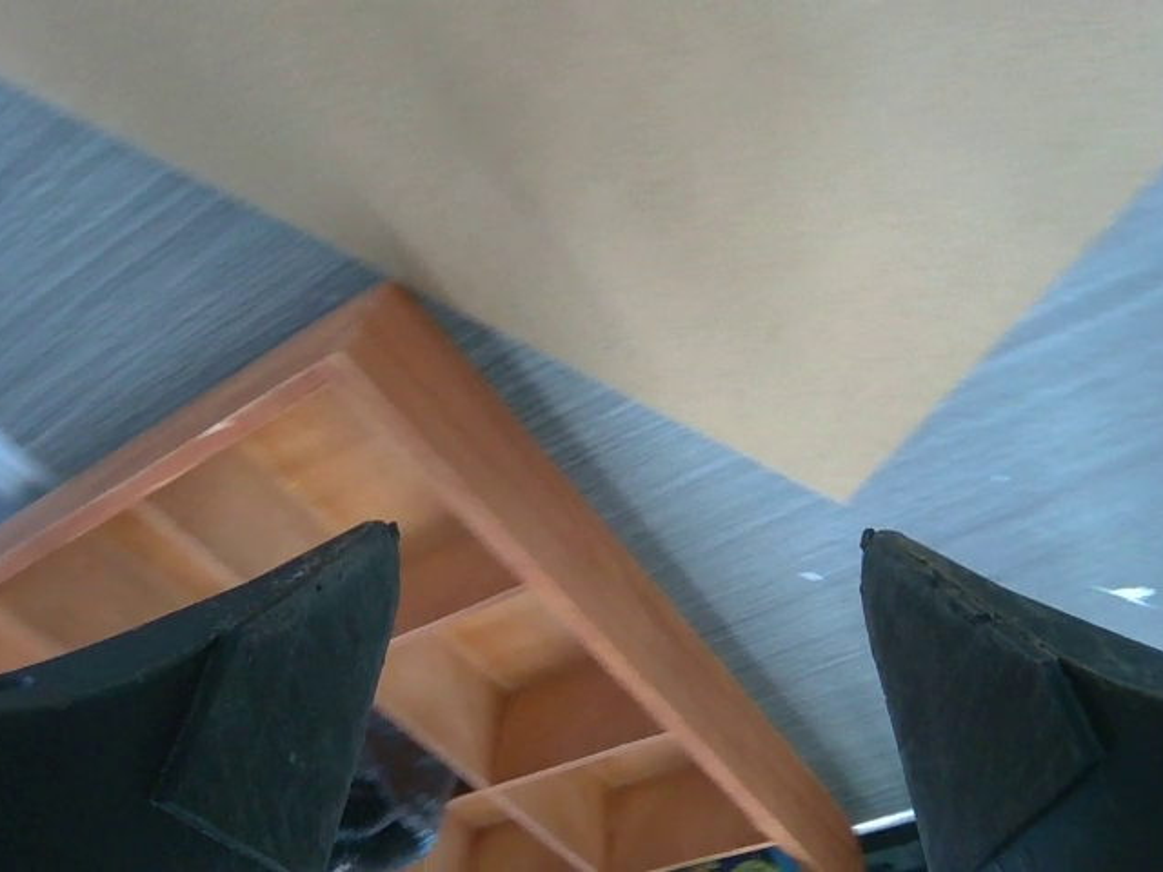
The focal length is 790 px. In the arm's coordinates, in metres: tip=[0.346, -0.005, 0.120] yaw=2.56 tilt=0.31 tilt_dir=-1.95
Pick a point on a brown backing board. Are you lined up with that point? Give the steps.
Brown backing board: at (553, 680)
Spot straight below the gripper: (653, 315)
Offset right in the picture ≈ -0.039 m
Offset up in the picture ≈ -0.164 m
Picture right, in the arm's axes = (cos(yaw), sin(yaw)) = (cos(2.56), sin(2.56)) = (-0.836, 0.549)
Picture up, in the arm's axes = (-sin(yaw), cos(yaw)) = (-0.549, -0.836)
Move = offset right · picture right + offset up · picture up = -0.039 · (-0.836, 0.549) + (-0.164) · (-0.549, -0.836) = (0.123, 0.116) m
New position = tip + move = (0.346, -0.005) + (0.123, 0.116) = (0.469, 0.111) m
Distance to move = √(0.123² + 0.116²) = 0.169 m
Lined up (within 0.02 m)? 0.169 ≥ 0.02, so no
